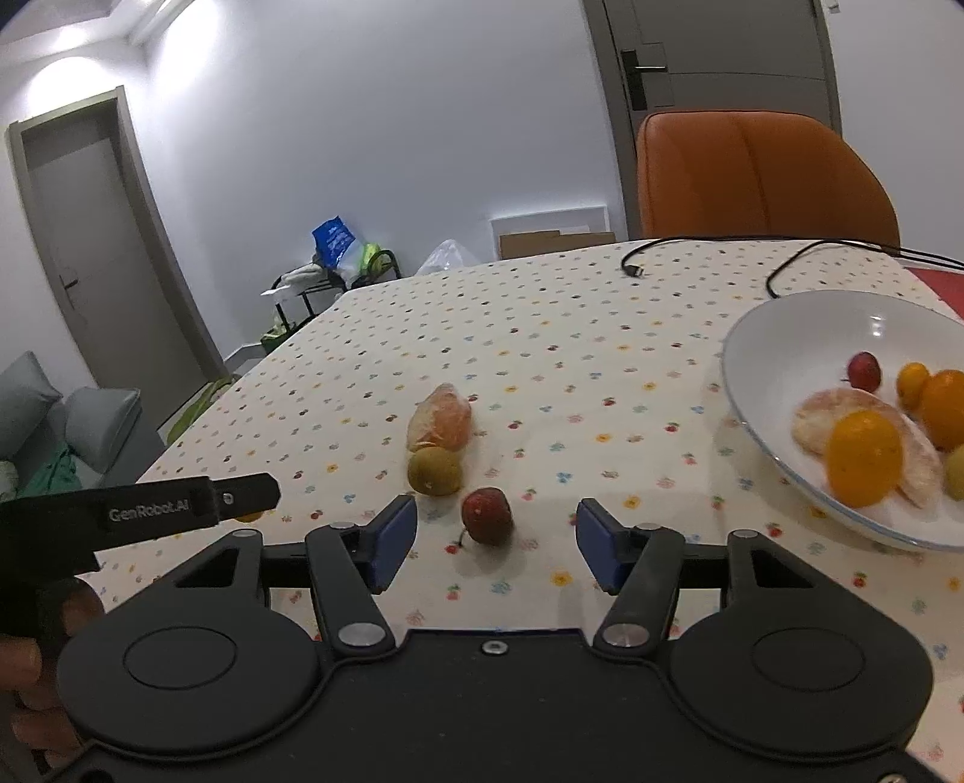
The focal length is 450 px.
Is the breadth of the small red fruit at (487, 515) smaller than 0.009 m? Nope
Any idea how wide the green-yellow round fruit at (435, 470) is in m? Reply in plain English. 0.028 m
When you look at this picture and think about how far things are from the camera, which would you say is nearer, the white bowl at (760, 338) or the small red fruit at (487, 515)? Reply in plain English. The small red fruit, I think.
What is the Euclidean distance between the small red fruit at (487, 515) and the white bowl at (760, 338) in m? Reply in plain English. Looks like 0.173 m.
